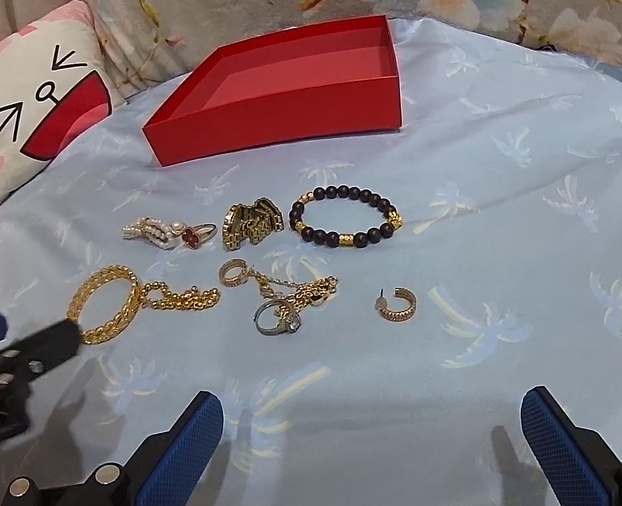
Q1. Depth to point (447, 132), please. I need it in inches. No need to be exact. Tell me briefly.
A1. Somewhere near 11 inches.

Q2. Is point (124, 238) at a shallower depth than point (575, 486)?
A2. no

Q3. How far into the scene is point (96, 221), counting from the camera? I need it in inches. No need to be exact. Tell me briefly.
A3. The camera is 12 inches from point (96, 221).

Q4. 10 inches: is point (422, 298) farther than that from the camera?
A4. no

